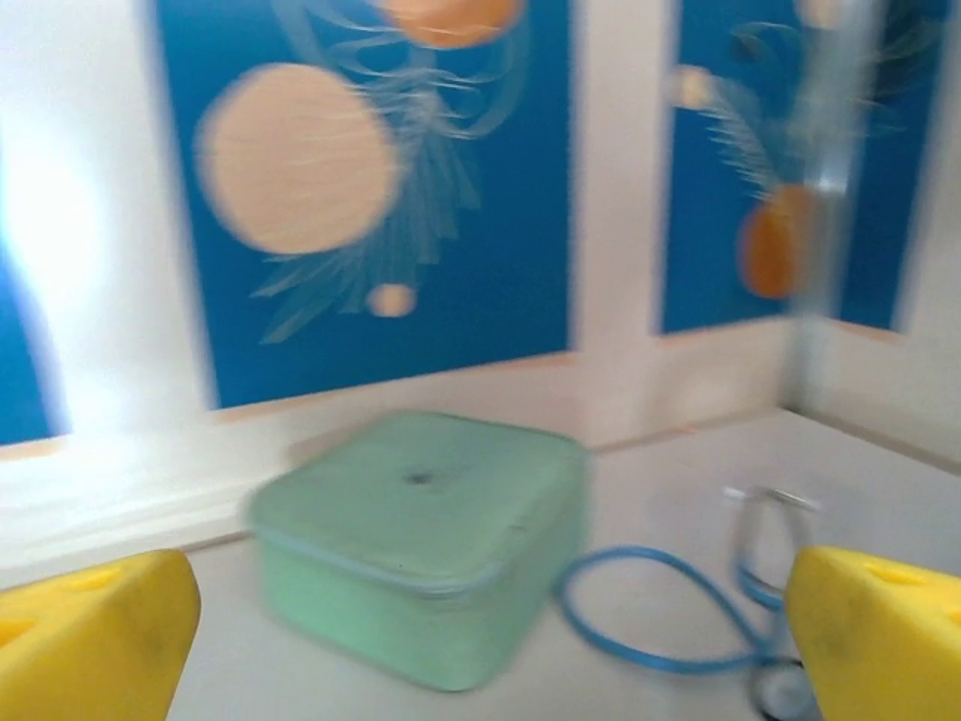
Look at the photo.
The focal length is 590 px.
alignment move for the stethoscope at (x=778, y=687)?
(A) 193 millimetres to the left, 289 millimetres up
(B) 193 millimetres to the left, 289 millimetres down
(C) 193 millimetres to the right, 289 millimetres down
(D) 193 millimetres to the right, 289 millimetres up
C

How far forward along the approach axis does the stethoscope at (x=778, y=687) sit relative to the gripper's fingertips?
(A) 782 millimetres
(B) 381 millimetres
(C) 1605 millimetres
(D) 186 millimetres
D

